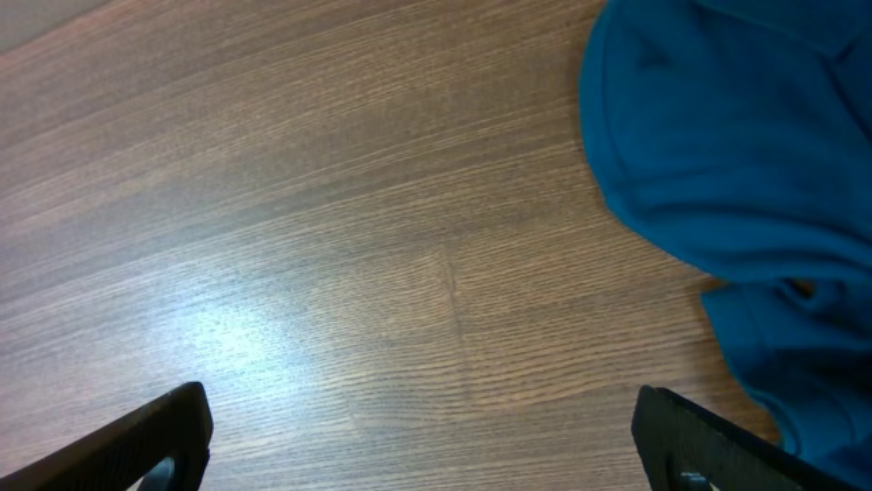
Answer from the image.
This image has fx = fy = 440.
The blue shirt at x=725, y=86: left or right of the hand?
right
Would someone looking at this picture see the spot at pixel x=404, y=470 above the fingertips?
no
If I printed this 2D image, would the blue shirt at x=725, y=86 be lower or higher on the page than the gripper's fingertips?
higher
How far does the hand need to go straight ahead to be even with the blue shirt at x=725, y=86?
172mm
